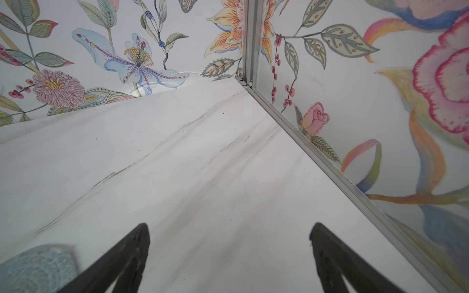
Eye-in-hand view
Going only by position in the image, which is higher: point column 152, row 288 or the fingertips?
the fingertips
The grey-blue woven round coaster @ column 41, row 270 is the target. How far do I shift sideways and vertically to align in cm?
18.4 centimeters left, 9.6 centimeters down
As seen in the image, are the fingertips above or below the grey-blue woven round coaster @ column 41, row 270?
above
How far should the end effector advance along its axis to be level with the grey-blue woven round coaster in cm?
3.0 centimeters
